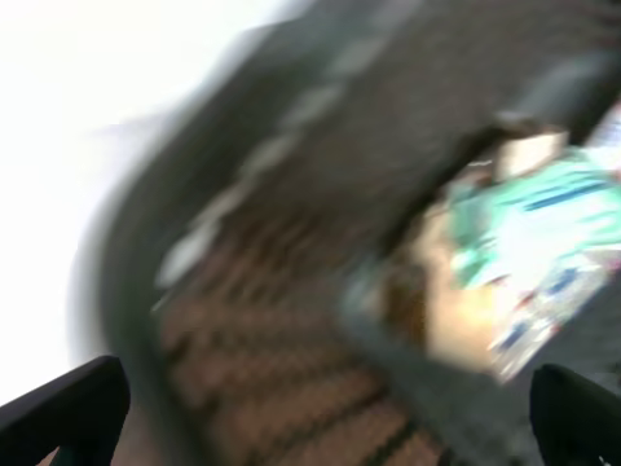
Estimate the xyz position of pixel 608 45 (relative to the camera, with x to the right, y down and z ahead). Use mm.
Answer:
(251, -157, 339)

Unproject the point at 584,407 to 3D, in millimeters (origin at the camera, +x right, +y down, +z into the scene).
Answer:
(49, 31, 72)

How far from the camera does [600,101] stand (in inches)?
13.68

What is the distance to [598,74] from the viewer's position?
351 mm

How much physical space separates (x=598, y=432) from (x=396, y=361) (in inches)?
12.21

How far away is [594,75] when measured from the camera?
0.352m

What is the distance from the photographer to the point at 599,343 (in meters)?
0.317

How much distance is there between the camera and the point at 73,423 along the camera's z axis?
8.0cm

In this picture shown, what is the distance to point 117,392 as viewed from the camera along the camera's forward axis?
95 millimetres

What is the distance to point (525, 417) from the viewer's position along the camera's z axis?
0.322 metres

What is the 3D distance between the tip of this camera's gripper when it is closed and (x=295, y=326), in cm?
23.2

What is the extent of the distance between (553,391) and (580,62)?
0.369 meters

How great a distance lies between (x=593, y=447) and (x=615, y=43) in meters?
0.387

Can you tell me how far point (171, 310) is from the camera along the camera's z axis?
0.800 feet

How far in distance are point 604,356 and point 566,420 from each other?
0.994ft

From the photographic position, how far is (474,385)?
0.338 m

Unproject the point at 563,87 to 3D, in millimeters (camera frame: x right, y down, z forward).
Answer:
(223, -128, 358)

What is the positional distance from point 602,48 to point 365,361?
0.334 m

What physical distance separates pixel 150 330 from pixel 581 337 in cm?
31.7
